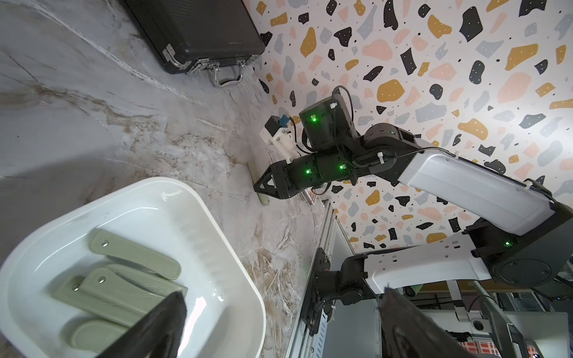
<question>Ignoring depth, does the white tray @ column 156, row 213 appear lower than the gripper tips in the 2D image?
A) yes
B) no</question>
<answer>B) no</answer>
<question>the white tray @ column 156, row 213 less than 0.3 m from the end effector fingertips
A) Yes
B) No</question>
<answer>A) Yes</answer>
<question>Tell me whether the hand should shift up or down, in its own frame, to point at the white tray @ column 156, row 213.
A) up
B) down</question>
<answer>B) down</answer>
